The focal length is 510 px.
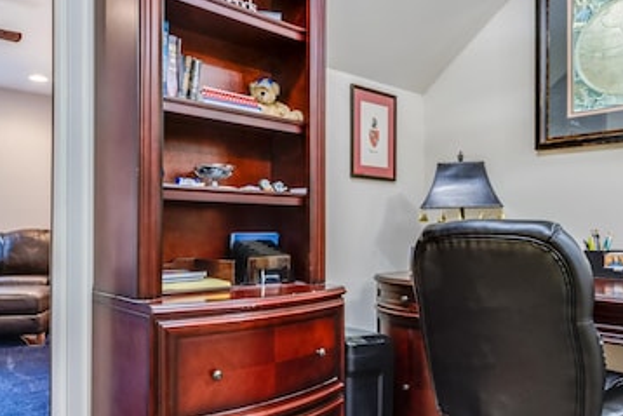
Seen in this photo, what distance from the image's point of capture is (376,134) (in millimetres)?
2757

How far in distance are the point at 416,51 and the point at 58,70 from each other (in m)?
1.73

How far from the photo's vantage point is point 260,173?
84.1 inches

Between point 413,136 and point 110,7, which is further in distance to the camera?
point 413,136

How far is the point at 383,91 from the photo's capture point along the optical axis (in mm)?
2816

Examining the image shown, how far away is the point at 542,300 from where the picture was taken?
1.19 meters

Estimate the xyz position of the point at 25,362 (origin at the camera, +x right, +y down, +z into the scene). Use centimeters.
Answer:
(-217, 119, 386)

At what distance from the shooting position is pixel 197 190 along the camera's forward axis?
1.66 metres

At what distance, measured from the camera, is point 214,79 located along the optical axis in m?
2.05

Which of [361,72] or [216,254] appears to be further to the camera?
[361,72]

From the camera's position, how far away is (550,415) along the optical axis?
1.22m

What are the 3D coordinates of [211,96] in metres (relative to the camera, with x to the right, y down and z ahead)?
(-0.34, -0.37, 1.81)

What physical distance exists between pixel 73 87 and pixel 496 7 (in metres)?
2.05

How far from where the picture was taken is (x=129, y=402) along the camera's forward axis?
56.8 inches

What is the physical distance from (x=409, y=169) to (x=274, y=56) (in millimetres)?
1129

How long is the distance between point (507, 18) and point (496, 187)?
2.77 feet

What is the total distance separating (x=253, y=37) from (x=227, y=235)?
76 centimetres

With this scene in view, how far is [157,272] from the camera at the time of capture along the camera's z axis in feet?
4.82

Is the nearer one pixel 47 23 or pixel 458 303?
pixel 458 303

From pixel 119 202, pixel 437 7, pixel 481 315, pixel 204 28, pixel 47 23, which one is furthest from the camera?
pixel 47 23

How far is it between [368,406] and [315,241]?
69cm

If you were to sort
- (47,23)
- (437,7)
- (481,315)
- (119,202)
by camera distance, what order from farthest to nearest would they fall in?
(47,23) → (437,7) → (119,202) → (481,315)

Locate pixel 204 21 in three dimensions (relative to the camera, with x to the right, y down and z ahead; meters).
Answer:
(-0.37, -0.64, 1.89)
